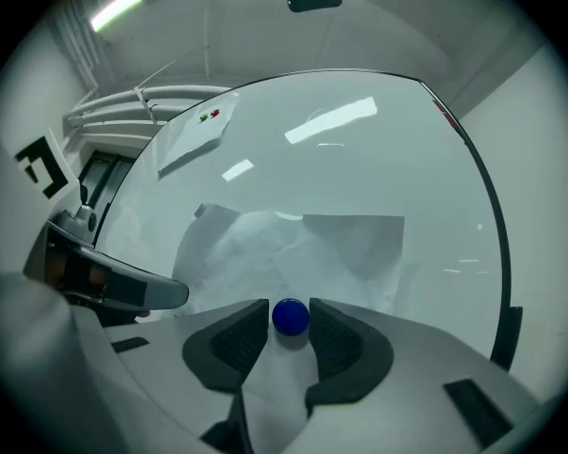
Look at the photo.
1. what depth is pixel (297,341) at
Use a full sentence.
The camera sees pixel (297,341) at a depth of 94mm.
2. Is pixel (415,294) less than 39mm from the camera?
no
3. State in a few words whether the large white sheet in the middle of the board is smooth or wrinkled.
Slightly wrinkled
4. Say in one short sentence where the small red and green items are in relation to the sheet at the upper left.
The small red and green items are on the sheet, near its top edge.
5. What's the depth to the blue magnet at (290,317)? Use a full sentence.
The distance from the camera to the blue magnet at (290,317) comes out to 106mm.
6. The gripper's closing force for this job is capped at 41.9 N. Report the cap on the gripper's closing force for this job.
41.9 N
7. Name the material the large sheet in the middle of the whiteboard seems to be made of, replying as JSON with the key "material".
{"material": "paper"}
